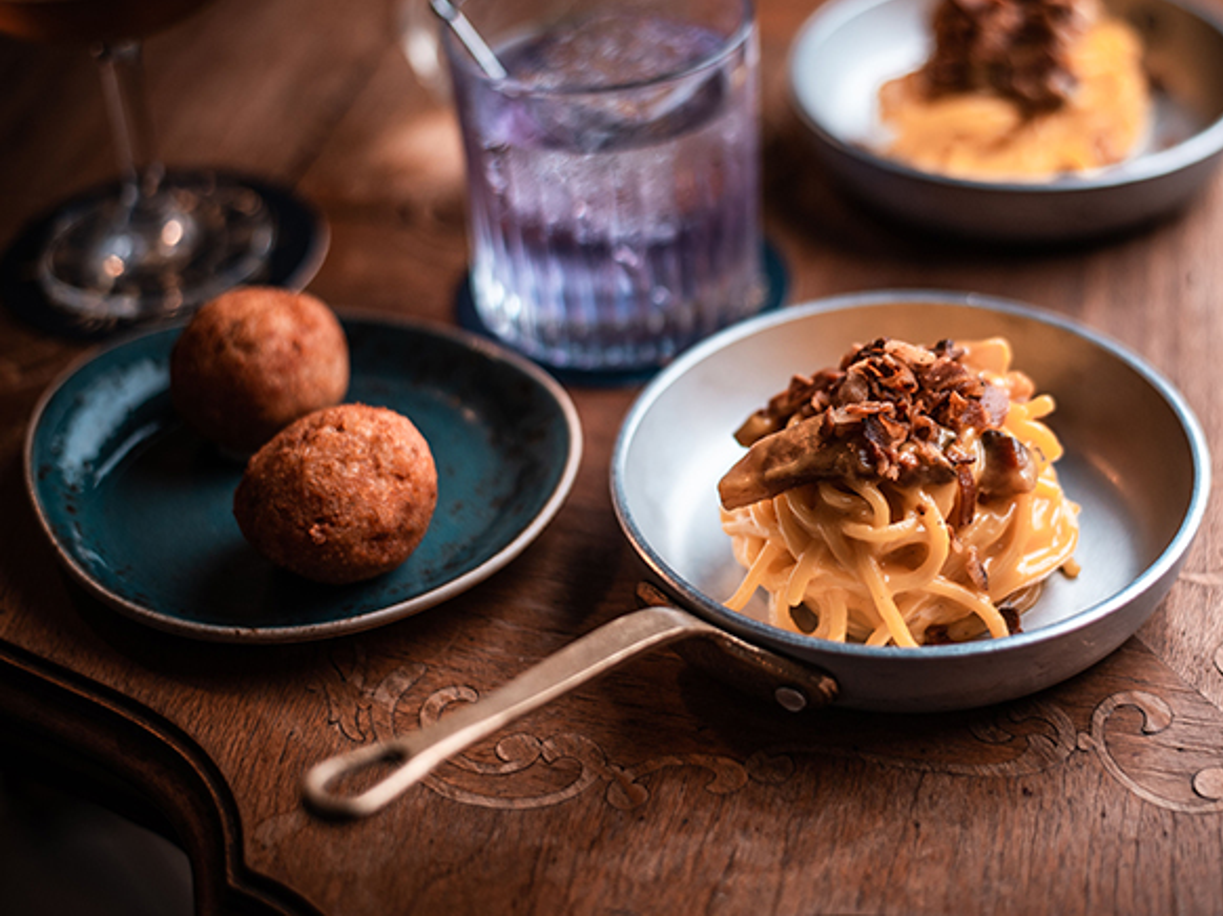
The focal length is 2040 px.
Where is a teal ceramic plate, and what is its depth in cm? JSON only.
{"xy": [185, 486], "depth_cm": 51.9}
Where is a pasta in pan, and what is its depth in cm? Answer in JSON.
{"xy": [900, 496], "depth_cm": 46.5}
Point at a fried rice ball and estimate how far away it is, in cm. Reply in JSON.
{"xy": [339, 494], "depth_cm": 47.2}
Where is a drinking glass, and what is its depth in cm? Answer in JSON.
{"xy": [610, 156], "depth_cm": 54.1}
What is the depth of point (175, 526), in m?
0.505
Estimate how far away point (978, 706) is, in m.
0.455
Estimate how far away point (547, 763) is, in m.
0.450
